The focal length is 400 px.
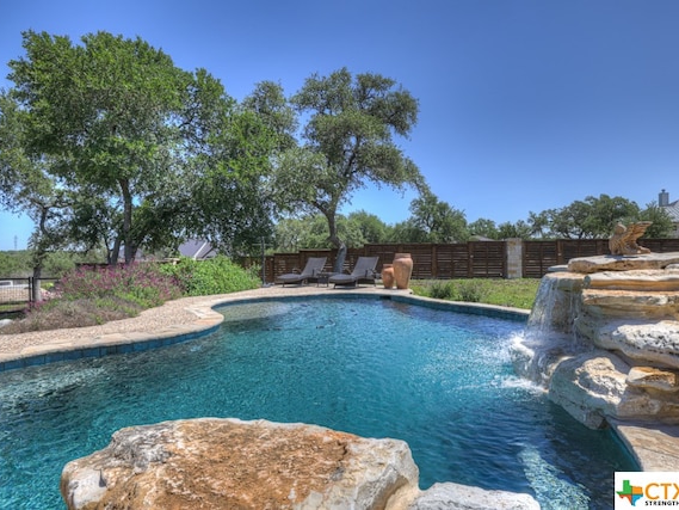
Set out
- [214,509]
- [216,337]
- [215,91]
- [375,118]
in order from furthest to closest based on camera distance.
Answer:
1. [375,118]
2. [215,91]
3. [216,337]
4. [214,509]

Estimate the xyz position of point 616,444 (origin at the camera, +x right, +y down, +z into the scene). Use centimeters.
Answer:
(200, 137, 287)

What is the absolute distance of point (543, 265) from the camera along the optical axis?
16.9 meters

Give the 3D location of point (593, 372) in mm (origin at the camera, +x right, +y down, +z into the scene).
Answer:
(2100, 965, 3295)

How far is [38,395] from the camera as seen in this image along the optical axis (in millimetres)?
4314

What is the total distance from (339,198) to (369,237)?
33.8 meters

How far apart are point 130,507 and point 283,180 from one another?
14.6 meters

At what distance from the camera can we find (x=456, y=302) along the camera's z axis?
30.9 feet

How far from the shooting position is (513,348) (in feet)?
16.5

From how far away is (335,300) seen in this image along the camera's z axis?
38.9 ft

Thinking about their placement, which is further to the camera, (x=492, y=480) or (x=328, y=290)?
(x=328, y=290)

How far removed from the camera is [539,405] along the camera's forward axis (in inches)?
148

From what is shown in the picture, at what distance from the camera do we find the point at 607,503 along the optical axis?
228 cm

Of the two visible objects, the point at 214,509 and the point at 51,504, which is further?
the point at 51,504

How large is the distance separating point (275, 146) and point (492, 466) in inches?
593

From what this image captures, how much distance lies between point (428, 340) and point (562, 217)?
124 feet

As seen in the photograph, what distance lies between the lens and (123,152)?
12.5 meters

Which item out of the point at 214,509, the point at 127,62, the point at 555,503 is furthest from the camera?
the point at 127,62

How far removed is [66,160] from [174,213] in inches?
149

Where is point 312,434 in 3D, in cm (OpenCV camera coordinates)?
(-13, 86, 194)

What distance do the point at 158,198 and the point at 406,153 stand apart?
37.4 feet

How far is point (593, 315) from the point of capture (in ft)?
12.4
